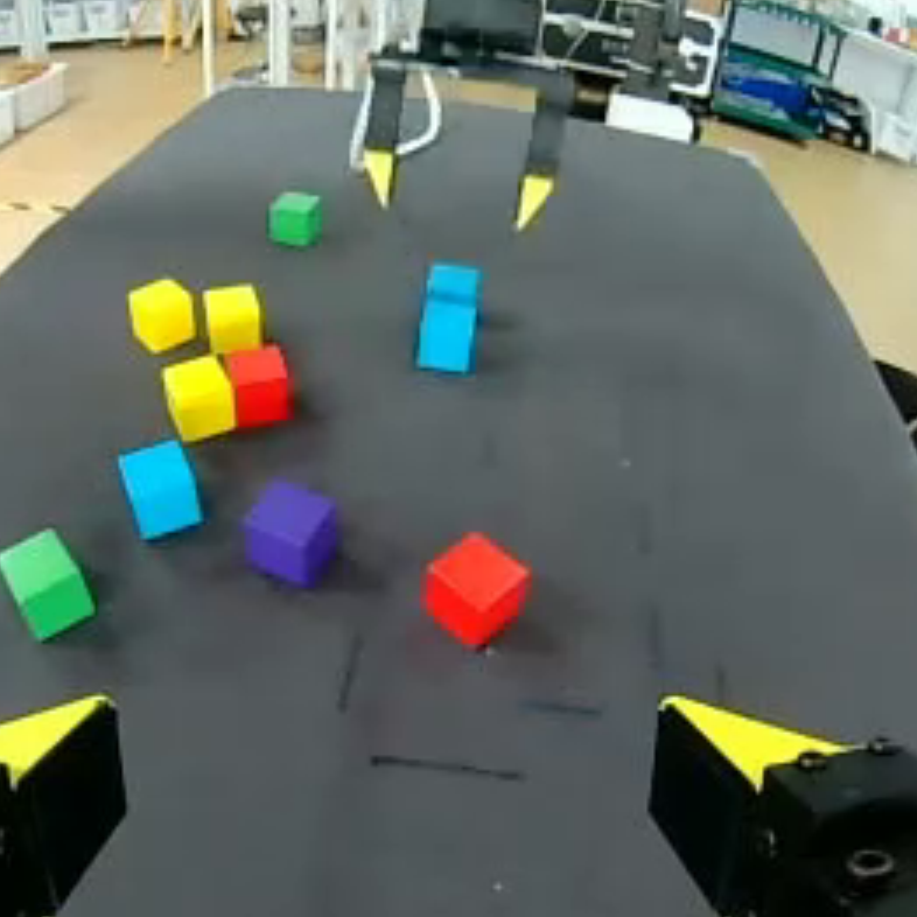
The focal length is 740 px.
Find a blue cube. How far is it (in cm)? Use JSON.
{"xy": [162, 484], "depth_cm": 31.8}
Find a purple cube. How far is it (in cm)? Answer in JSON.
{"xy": [295, 526], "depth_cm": 30.4}
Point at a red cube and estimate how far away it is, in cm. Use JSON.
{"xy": [474, 589], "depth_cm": 29.0}
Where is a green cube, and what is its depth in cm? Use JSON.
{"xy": [47, 582], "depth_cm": 27.0}
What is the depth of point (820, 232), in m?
2.554
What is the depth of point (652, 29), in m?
2.296
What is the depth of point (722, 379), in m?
0.447
